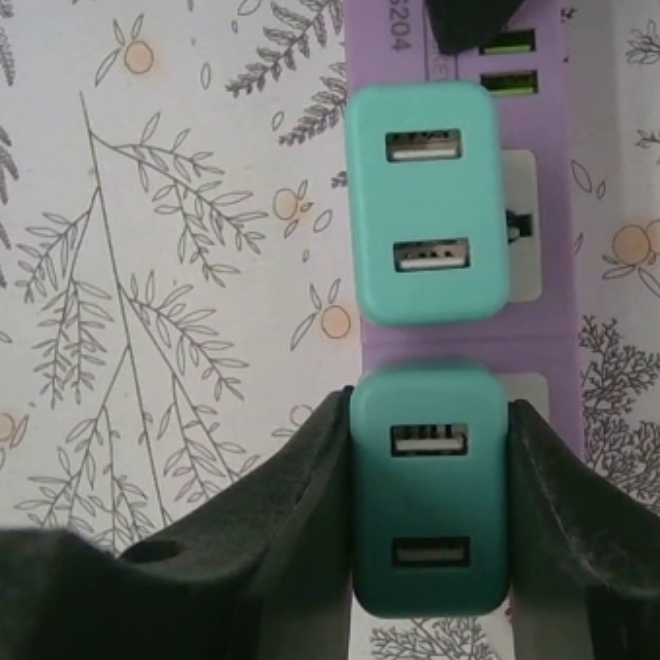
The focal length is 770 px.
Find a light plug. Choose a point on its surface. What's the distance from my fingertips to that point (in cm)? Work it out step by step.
Where the fingertips would meet: pixel (434, 414), depth ≈ 14.9 cm
Light plug: pixel (425, 203), depth ≈ 13.0 cm
Forward = object depth - fingertip depth = 13.0 - 14.9 = -1.9 cm
Right of the fingertips ≈ -0.1 cm
Down from the fingertips ≈ -3.8 cm
Straight-line distance = sqrt(forward^2 + right^2 + down^2) = sqrt((-1.9)^2 + (-0.1)^2 + (-3.8)^2) = 4.2 cm
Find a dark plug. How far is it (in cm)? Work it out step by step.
Position in the image: (431, 534)
Edges: (426, 369), (435, 616)
Size in pixels = sqrt((435 - 426)^2 + (616 - 369)^2) = 247 px
Actual size ≈ 4.0 cm
Depth = focal length * actual size / size in pixels = 770 * 4.0 / 247 = 12.5 cm
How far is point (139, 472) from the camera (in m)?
0.206
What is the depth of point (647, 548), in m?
0.078
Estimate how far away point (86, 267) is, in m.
0.206
